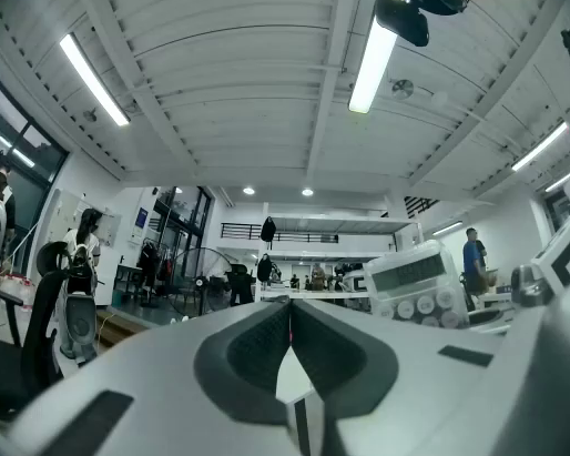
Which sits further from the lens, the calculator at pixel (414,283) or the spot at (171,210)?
the spot at (171,210)
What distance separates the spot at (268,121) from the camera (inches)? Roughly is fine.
71 in
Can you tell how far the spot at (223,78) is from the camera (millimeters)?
1250 mm
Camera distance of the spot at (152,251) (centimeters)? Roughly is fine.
371 cm
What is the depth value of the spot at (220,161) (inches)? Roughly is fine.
99 in
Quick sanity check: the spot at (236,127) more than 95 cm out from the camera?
yes
